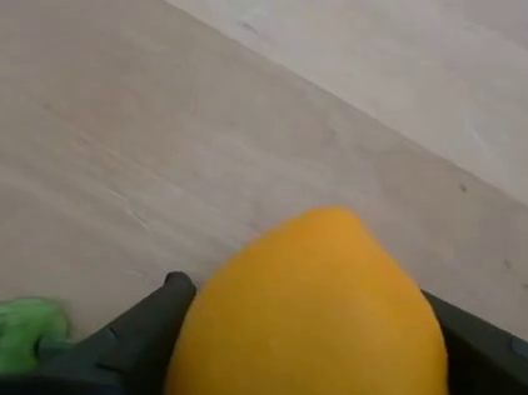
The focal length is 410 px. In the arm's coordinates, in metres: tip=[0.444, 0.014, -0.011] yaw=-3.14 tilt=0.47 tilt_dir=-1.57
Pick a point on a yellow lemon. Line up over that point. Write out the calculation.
Yellow lemon: at (305, 336)
Spot straight below the gripper: (302, 295)
Offset right in the picture ≈ -0.004 m
Offset up in the picture ≈ -0.004 m
Picture right, in the arm's axes = (cos(yaw), sin(yaw)) = (cos(-3.14), sin(-3.14)) = (-1.000, -0.002)
Picture up, in the arm's axes = (-sin(yaw), cos(yaw)) = (0.002, -1.000)
Move = offset right × picture right + offset up × picture up = -0.004 × (-1.000, -0.002) + (-0.004) × (0.002, -1.000) = (0.004, 0.004) m
Target = tip + move = (0.444, 0.014) + (0.004, 0.004) = (0.448, 0.018) m
Length of the move = √(0.004² + 0.004²) = 0.006 m
Lined up to begin with (within 0.02 m)? 0.006 < 0.02, so yes
